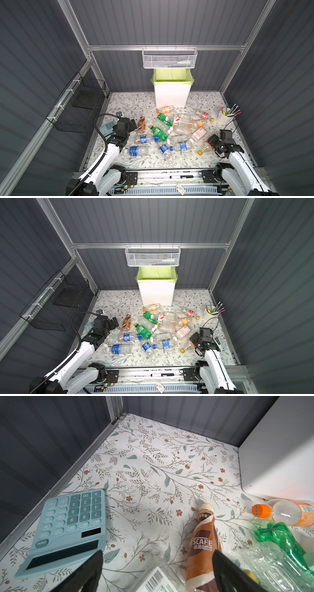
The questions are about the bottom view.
**The barcode label at column 152, row 580: nearer than 5 cm to the end effector's fingertips?**
no

**The pale blue calculator at column 67, row 526: left or right of the hand?**
Left, judging by the image.

